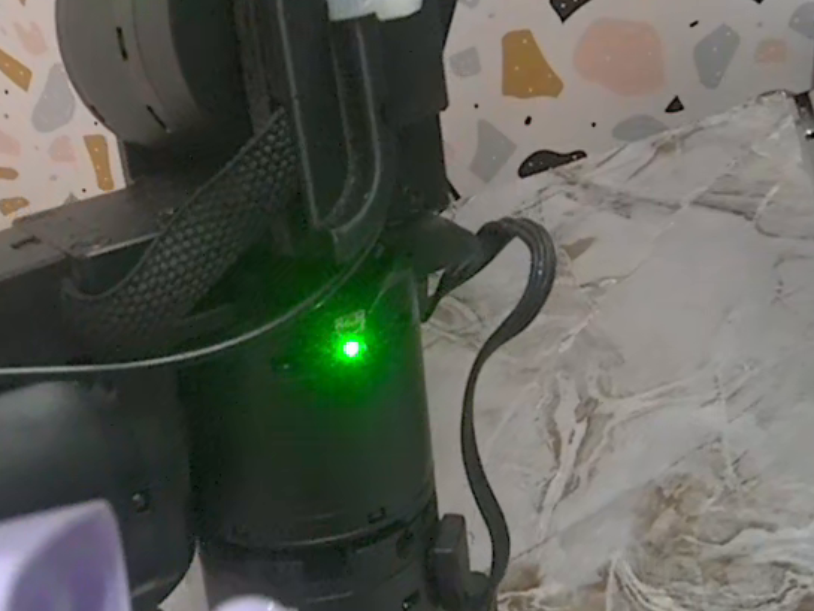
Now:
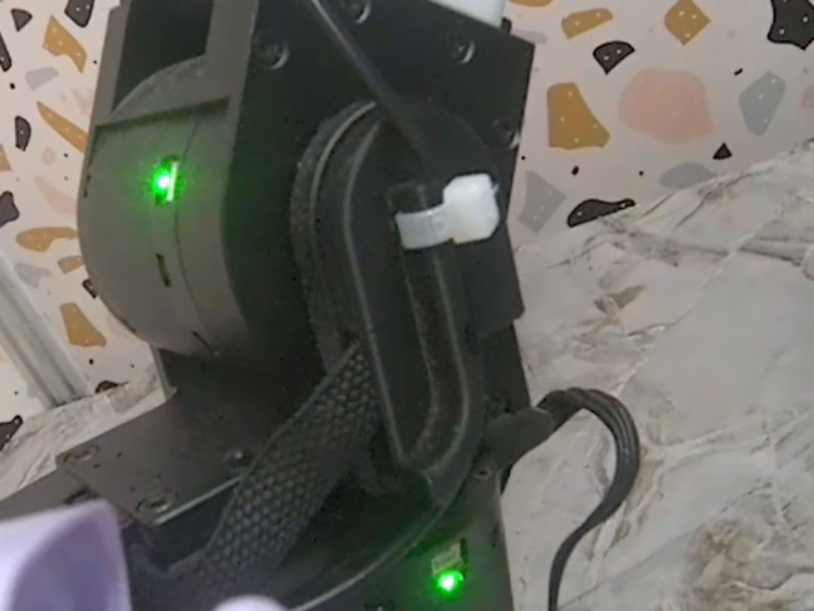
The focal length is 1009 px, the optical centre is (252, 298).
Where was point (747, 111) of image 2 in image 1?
[701, 64]
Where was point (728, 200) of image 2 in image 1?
[680, 153]
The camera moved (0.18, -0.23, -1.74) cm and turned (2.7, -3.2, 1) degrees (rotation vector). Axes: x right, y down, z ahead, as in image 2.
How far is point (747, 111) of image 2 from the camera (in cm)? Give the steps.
In image 1: (701, 64)
Lens distortion: small, but non-square pixels can throw off triangulation
Estimated depth ~ 69.5 cm
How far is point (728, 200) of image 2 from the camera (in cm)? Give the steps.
In image 1: (680, 153)
Lens distortion: small, but non-square pixels can throw off triangulation
Estimated depth ~ 61.3 cm
